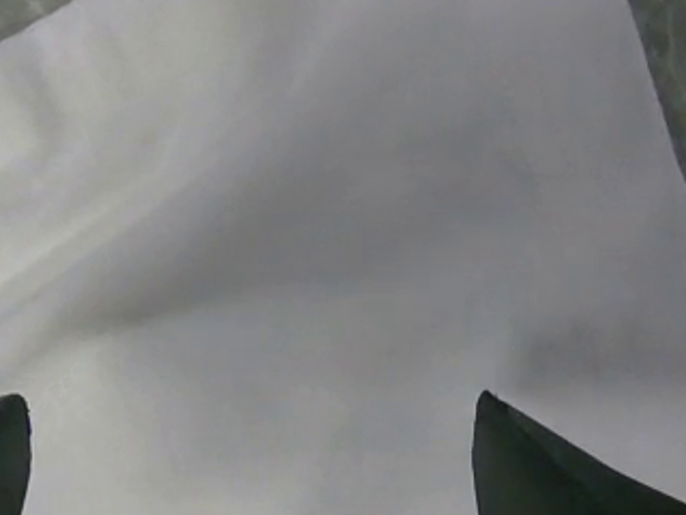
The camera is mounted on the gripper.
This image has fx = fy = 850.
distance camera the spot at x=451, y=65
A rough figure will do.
147 mm.
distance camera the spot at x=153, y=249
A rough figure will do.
162 mm.
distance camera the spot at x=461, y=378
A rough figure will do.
163 mm.
